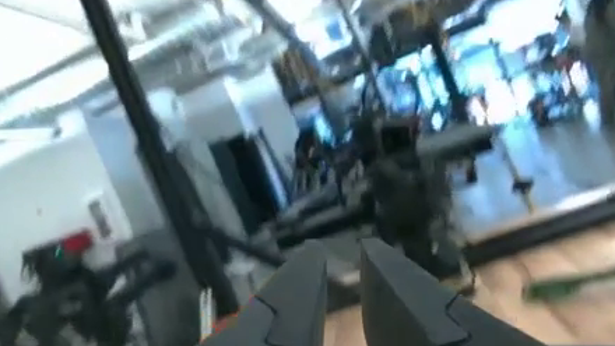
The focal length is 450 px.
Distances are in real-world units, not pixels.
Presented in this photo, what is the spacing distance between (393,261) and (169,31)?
5418 mm

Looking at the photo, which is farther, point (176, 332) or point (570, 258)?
point (176, 332)

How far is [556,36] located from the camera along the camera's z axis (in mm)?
5041

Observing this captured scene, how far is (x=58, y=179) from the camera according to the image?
468.7 cm

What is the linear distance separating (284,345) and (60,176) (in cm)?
530.2

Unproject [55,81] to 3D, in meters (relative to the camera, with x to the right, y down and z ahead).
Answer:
(-2.639, -0.958, 4.705)

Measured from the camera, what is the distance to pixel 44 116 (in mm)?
4672

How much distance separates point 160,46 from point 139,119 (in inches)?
184.05

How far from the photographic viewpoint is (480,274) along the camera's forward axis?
0.693 metres

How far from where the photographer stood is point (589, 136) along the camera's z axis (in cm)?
504.7

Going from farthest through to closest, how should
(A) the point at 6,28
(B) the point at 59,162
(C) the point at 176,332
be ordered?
1. (B) the point at 59,162
2. (A) the point at 6,28
3. (C) the point at 176,332

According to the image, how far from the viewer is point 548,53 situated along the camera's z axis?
16.679 feet

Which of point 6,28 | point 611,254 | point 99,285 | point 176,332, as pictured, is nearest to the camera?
point 611,254

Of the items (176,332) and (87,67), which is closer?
(176,332)

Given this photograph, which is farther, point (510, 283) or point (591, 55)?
point (591, 55)

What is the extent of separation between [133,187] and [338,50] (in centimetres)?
269.2

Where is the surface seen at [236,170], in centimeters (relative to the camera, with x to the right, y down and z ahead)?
(-81.6, -2.3, 524.8)

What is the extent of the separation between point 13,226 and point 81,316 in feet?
15.023

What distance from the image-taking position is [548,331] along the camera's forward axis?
486mm

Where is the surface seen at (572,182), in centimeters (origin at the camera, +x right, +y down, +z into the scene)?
(224.9, 7.8, 385.2)

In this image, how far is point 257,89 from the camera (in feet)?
16.946

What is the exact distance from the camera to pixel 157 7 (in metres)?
4.885

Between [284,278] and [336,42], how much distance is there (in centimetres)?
519.0
